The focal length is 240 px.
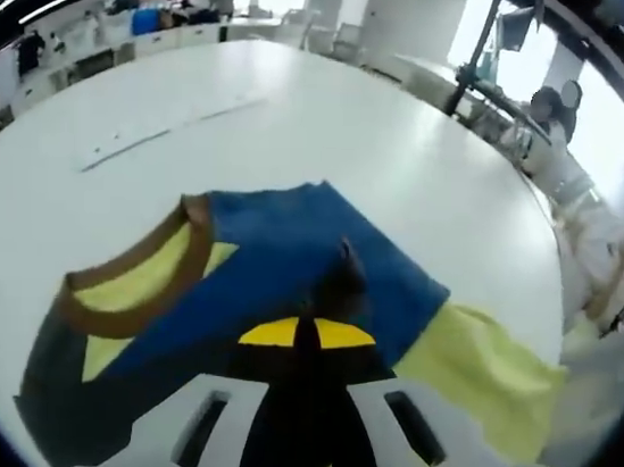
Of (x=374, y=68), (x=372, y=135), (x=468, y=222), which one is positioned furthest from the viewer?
(x=374, y=68)

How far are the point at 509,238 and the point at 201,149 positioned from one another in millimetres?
404

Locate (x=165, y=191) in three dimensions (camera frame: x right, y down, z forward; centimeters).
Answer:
(-13.1, -3.6, 18.5)

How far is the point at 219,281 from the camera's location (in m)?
0.145

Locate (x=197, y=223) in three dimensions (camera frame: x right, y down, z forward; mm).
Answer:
(-85, -7, 164)

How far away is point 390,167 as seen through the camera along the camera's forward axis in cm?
27.5

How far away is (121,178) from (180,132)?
3.88 inches

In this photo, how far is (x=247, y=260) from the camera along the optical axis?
158 millimetres

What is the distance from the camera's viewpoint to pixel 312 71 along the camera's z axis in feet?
1.642

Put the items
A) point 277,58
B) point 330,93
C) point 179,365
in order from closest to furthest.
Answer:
point 179,365
point 330,93
point 277,58

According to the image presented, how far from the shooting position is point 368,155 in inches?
11.08

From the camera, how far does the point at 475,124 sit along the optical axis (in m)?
1.495

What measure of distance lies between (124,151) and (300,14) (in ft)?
7.542

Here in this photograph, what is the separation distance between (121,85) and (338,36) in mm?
3449

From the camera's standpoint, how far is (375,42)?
346.8cm

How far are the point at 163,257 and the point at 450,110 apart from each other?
91.8 cm

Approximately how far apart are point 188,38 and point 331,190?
221.2 cm

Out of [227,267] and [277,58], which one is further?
[277,58]

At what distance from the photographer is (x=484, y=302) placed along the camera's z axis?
0.178 m

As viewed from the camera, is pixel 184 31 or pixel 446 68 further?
pixel 446 68

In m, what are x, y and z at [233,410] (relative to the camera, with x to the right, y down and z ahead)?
(-0.021, 0.049, 0.050)

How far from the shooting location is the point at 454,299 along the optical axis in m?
0.176
